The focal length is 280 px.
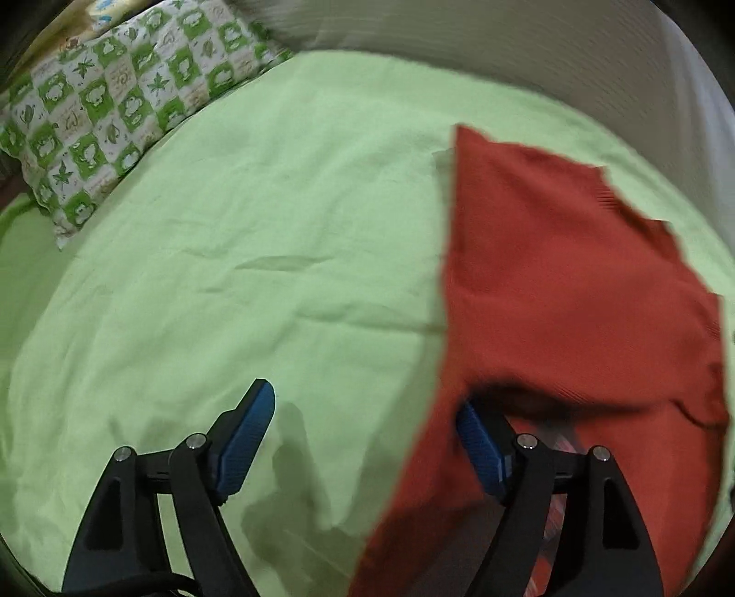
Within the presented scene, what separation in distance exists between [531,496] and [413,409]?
0.093 m

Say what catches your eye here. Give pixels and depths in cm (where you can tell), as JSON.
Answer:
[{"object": "light green sheet", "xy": [257, 257], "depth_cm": 17.1}, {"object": "rust-red knit sweater", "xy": [565, 285], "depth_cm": 14.5}, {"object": "green-and-white patterned pillow", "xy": [106, 106]}]

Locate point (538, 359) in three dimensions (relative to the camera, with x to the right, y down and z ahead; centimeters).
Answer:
(9.0, 2.8, 12.5)

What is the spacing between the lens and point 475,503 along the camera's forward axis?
0.364 feet

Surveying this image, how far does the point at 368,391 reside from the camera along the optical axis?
0.144 metres

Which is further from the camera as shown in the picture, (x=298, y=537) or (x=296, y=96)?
(x=296, y=96)

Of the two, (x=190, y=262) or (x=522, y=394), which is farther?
(x=190, y=262)

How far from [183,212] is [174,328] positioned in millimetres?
97

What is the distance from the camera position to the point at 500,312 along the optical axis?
14.2 centimetres

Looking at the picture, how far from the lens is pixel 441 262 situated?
0.176 meters

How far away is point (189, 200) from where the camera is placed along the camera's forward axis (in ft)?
0.615

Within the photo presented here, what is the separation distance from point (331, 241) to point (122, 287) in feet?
0.555

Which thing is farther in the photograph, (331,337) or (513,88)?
(513,88)

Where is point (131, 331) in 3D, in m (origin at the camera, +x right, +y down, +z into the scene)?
(-0.162, 0.018, 0.146)

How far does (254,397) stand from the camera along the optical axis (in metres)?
0.098

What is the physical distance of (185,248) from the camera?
0.172 meters

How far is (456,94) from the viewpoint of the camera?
23.5cm

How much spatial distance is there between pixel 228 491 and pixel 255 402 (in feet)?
0.125
